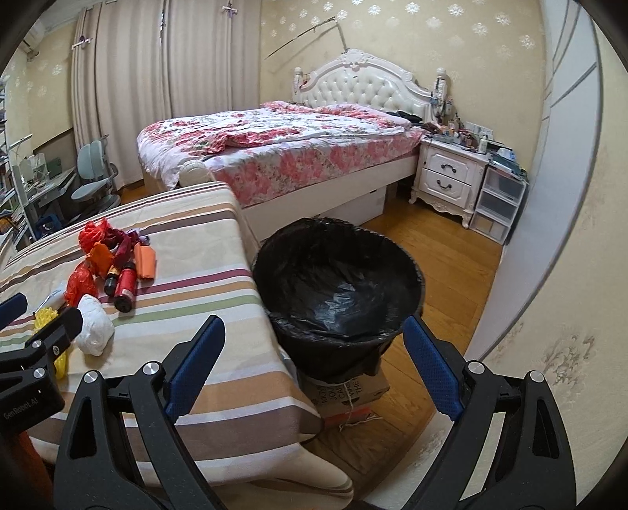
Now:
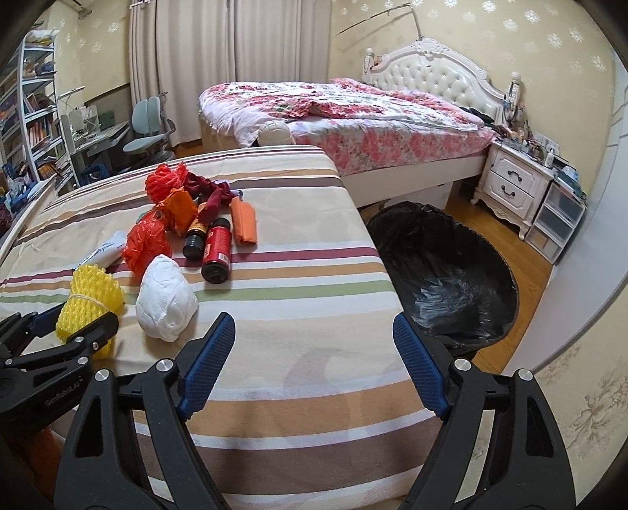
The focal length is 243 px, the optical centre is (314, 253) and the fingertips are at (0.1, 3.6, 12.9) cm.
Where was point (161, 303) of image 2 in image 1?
[86, 327]
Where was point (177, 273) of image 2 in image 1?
[96, 306]
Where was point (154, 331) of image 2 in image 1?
[84, 348]
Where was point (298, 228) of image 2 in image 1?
[186, 261]
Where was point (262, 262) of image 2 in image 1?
[157, 292]
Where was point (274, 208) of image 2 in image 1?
[173, 247]
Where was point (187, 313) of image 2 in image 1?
[104, 334]
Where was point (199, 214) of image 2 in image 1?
[113, 260]
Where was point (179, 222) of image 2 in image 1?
[101, 268]
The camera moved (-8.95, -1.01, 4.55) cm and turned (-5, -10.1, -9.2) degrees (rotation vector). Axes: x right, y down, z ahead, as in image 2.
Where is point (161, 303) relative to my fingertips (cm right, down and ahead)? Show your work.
In image 1: (86, 327)
Lens distortion: too large to triangulate
Depth by eye ≈ 13.2 cm
Right of the camera ≈ -9.9 cm
Down from the camera ≈ 3.3 cm
From the fingertips = (right, down, depth) - fingertips = (-9.9, 3.3, 13.2) - (0.1, 3.6, 12.9) = (-10.0, -0.3, 0.3) cm
If I closed now, would that point be between the fingertips? no
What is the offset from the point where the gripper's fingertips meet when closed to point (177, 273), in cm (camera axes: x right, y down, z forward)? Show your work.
In image 1: (96, 306)
Lens distortion: too large to triangulate
Depth by eye ≈ 15.5 cm
Right of the camera ≈ -9.9 cm
Down from the camera ≈ 1.5 cm
From the fingertips = (right, down, depth) - fingertips = (-9.9, 1.5, 15.5) - (0.1, 3.6, 12.9) = (-10.0, -2.1, 2.6) cm
If I closed now, would that point be between the fingertips? no
